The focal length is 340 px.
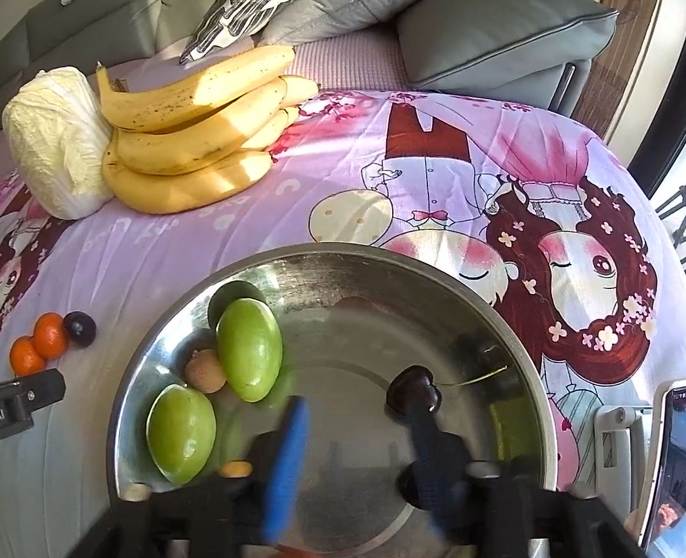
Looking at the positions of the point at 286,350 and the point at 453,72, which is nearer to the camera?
the point at 286,350

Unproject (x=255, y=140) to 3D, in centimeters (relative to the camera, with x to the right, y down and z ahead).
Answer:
(-7.9, -12.7, 28.6)

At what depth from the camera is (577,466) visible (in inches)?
5.59

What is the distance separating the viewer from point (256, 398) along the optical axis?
0.561ft

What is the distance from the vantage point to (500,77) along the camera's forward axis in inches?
14.15

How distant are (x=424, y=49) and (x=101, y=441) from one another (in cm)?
53.7

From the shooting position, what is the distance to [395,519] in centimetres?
14.2

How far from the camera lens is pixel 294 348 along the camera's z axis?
20.0 cm

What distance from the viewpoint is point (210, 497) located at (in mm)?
62

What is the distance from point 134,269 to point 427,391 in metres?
0.239

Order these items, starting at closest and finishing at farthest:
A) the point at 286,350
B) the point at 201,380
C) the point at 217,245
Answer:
the point at 201,380 < the point at 286,350 < the point at 217,245

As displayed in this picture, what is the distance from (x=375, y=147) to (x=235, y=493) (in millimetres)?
301

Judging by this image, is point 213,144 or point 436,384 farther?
point 213,144

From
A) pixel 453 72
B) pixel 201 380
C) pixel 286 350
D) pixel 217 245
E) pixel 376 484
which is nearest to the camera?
pixel 376 484

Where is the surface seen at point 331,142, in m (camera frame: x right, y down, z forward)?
(-0.011, -0.132, 0.313)

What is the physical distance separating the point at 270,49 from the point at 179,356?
246 millimetres

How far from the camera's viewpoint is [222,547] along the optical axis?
47 millimetres

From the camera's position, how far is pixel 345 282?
203 millimetres

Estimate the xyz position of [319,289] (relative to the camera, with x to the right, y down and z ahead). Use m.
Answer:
(-0.014, 0.006, 0.206)

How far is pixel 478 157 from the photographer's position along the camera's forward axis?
290 millimetres

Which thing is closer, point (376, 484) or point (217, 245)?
point (376, 484)

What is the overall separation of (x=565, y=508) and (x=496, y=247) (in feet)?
0.637

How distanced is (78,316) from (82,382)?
5.1 centimetres
